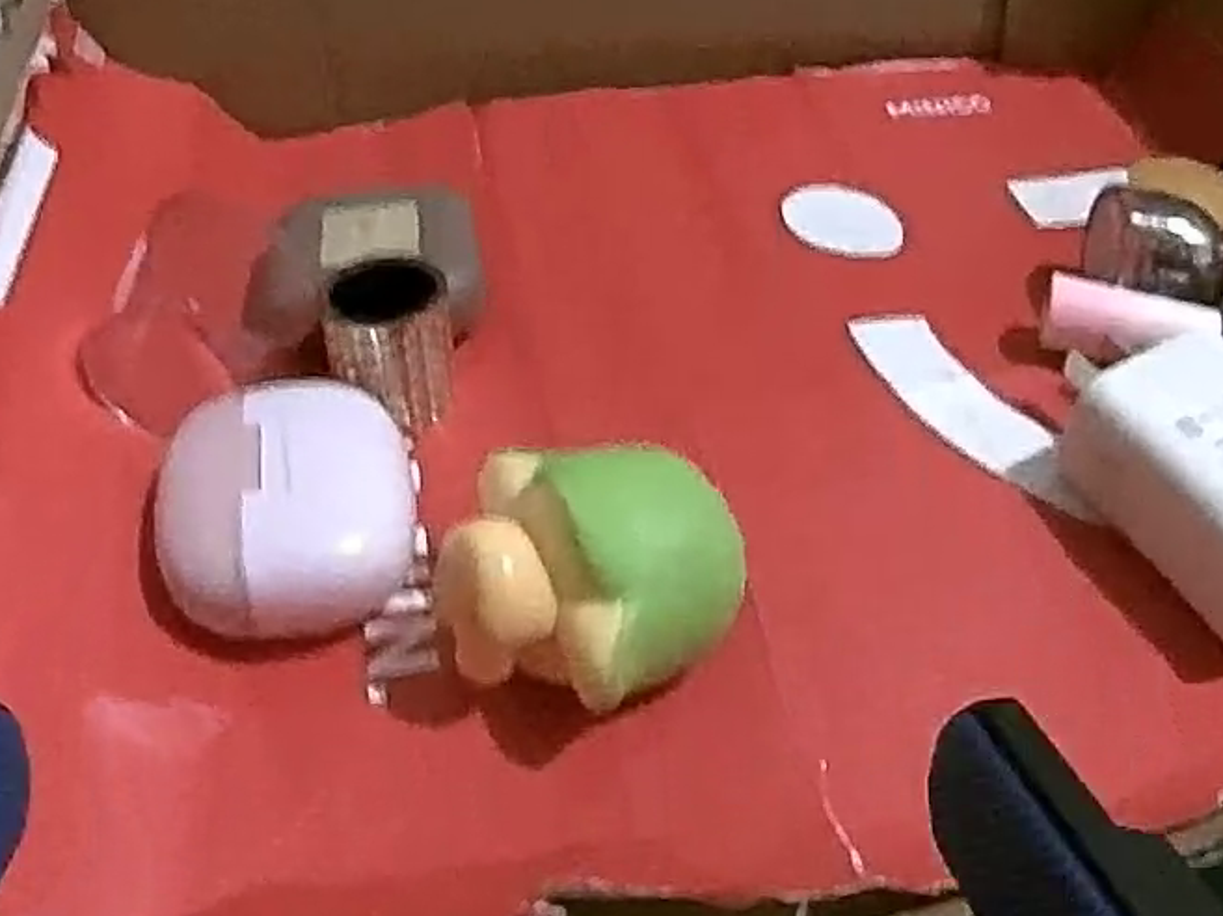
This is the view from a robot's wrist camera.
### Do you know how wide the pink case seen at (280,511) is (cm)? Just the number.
5

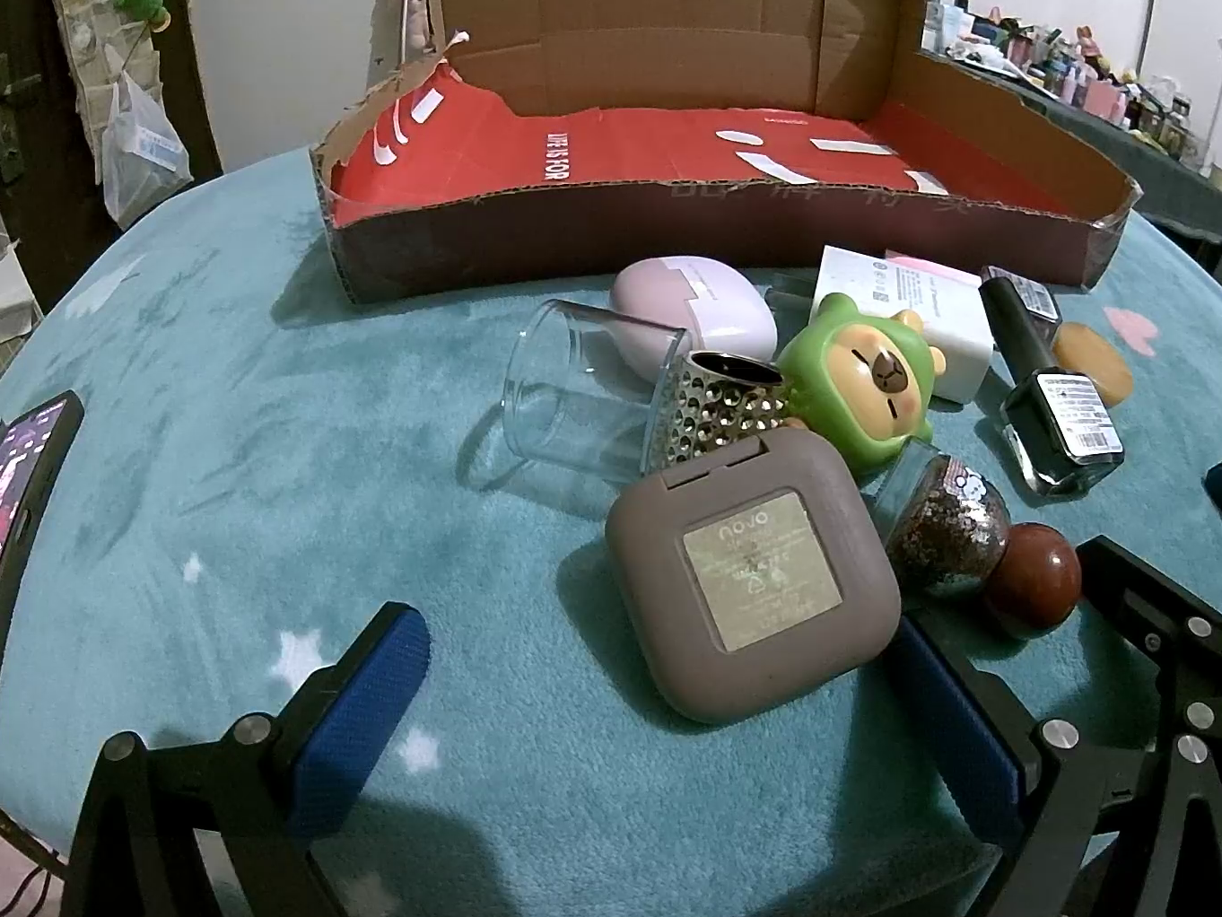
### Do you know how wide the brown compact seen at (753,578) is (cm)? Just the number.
5

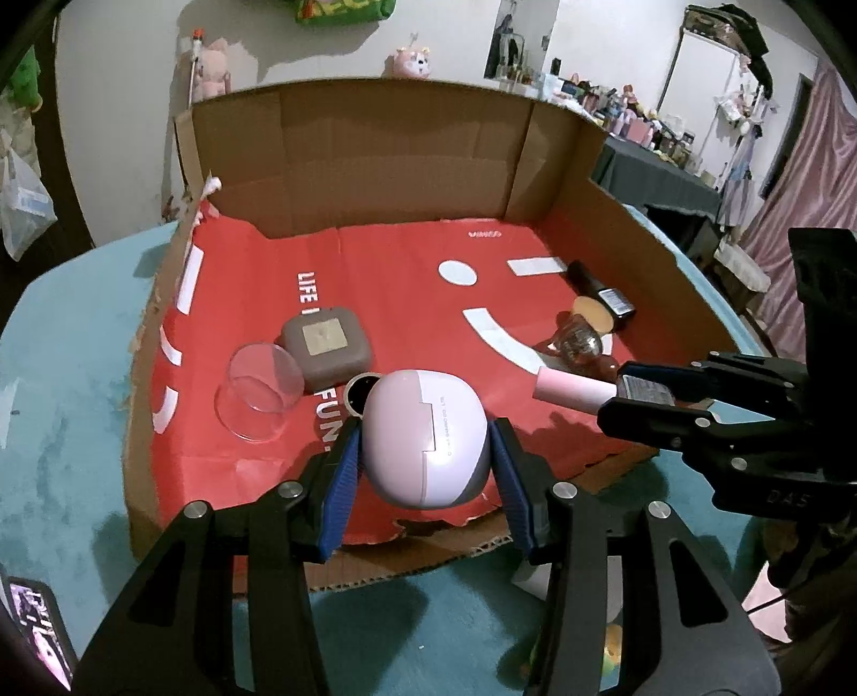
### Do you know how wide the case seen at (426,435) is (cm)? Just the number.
4

